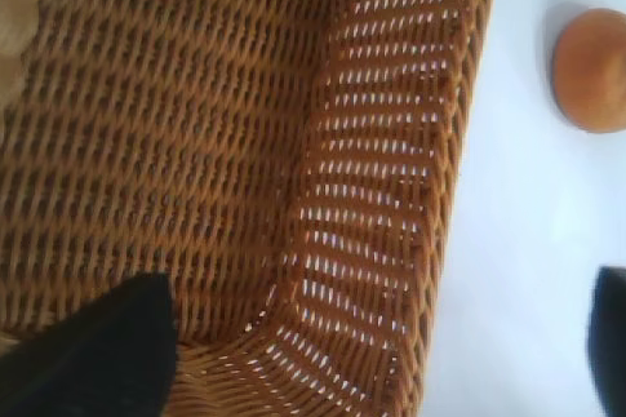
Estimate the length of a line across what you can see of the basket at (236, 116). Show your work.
Physical span ≈ 16.9 cm
Edges: (6, 136), (448, 217)
Span in the image = sqrt((448 - 6)^2 + (217 - 136)^2) = 449 px
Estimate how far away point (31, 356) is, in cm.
8.8
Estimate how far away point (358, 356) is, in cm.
27.7
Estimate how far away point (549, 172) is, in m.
0.459
